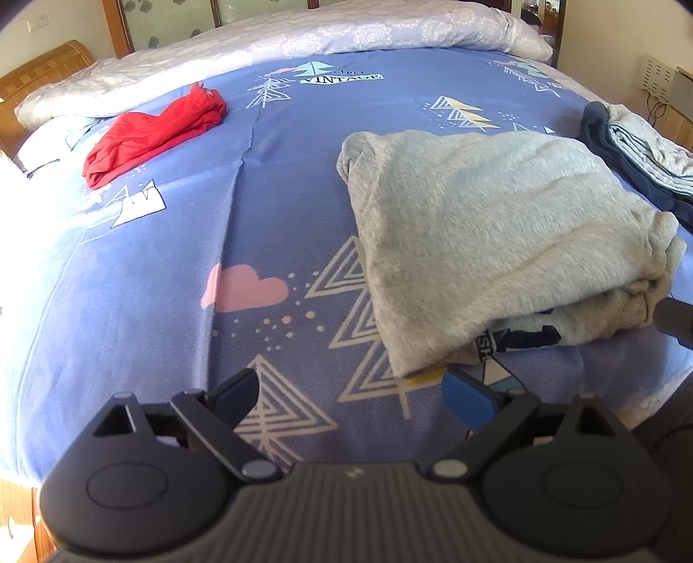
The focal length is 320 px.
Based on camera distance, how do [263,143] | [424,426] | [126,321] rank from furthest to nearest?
[263,143] → [126,321] → [424,426]

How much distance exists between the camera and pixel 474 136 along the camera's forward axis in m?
0.237

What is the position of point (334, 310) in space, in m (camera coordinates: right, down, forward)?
(-0.013, 0.007, 0.210)

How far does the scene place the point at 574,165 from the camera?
0.218m

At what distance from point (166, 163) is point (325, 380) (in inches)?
16.00

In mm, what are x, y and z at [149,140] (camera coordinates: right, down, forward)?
(-323, -250, 389)

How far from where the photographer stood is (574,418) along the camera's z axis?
0.071 meters

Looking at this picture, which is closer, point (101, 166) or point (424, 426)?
point (424, 426)

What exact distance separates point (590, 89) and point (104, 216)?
2.209m

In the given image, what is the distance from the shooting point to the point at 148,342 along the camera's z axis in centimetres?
20.4

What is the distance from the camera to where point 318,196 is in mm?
289

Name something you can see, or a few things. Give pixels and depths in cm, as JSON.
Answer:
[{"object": "red garment", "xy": [151, 134], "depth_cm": 39.2}, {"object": "lilac quilt", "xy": [304, 39], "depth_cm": 63.3}, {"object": "blue patterned bed sheet", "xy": [277, 191], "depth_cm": 30.0}]

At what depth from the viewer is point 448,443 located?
0.154m

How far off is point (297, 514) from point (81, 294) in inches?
13.32

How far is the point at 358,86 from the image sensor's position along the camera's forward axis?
490mm

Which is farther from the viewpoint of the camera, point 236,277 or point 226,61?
point 226,61

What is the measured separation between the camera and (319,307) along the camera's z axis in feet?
0.698
